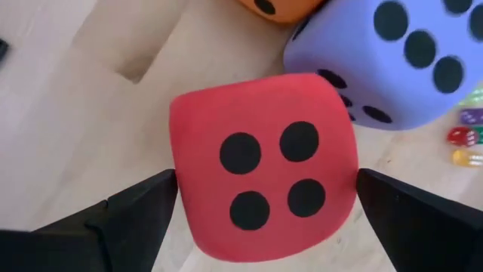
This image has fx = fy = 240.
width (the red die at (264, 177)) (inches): 3.1
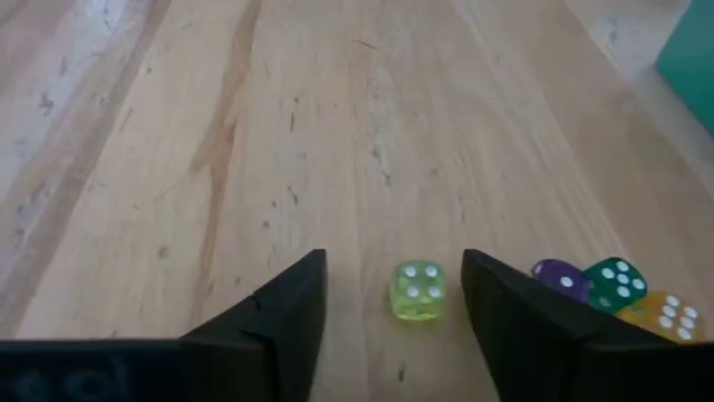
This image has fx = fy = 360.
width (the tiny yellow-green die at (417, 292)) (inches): 0.6
